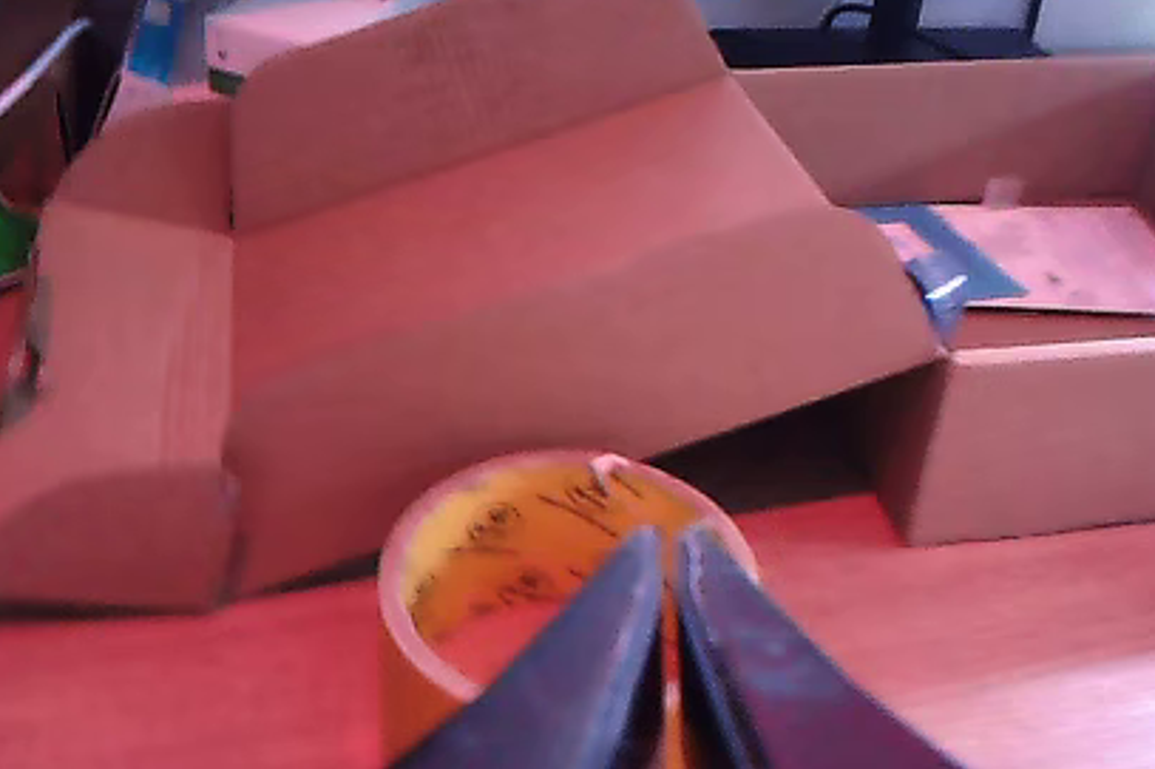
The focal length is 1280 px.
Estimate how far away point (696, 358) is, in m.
0.325
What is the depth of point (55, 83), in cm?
48.3
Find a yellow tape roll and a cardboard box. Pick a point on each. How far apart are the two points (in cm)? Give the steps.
Yellow tape roll: at (495, 546), depth ~ 32.4 cm
Cardboard box: at (500, 219), depth ~ 44.3 cm
Gap across the image ~ 9.1 cm
Depth gap = 44.3 - 32.4 = 11.9 cm
Total distance = sqrt(gap across the image**2 + depth gap**2) = sqrt(9.1**2 + 11.9**2) = 15.0 cm
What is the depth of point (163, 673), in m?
0.318
